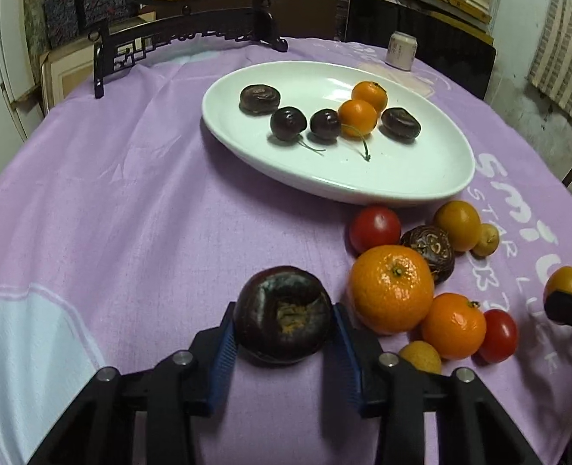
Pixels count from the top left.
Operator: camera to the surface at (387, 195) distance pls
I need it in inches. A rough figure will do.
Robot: 5 in
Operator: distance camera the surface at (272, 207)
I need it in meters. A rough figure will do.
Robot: 0.17 m
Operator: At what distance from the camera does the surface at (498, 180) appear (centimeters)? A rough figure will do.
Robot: 24 cm
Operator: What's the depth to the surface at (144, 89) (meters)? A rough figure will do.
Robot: 0.30 m
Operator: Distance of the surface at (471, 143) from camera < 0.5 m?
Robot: yes
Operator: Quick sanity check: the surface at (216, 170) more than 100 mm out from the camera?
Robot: yes
